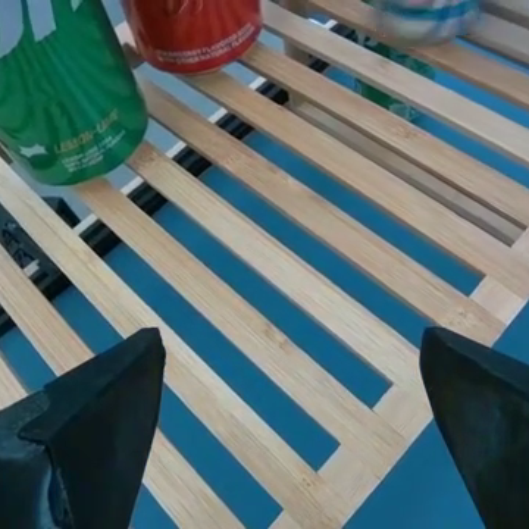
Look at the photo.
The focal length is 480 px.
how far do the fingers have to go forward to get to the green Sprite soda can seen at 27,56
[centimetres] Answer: About 7.6 centimetres, forward only.
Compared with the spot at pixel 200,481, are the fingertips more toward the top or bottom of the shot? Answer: The fingertips are closer to the top edge than the spot at pixel 200,481.
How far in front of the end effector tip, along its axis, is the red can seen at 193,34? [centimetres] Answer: About 13.6 centimetres along the axis.
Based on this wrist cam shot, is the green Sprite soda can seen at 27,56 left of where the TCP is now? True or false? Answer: true
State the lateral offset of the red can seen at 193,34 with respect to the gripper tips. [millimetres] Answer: My estimate is 35 millimetres to the left.
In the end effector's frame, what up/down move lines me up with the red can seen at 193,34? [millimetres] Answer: You'd move 82 millimetres up.
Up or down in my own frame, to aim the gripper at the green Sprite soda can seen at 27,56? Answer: Move the gripper up.
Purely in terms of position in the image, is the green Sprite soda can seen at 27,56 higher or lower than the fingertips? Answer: In the image, the green Sprite soda can seen at 27,56 appears higher than the fingertips.
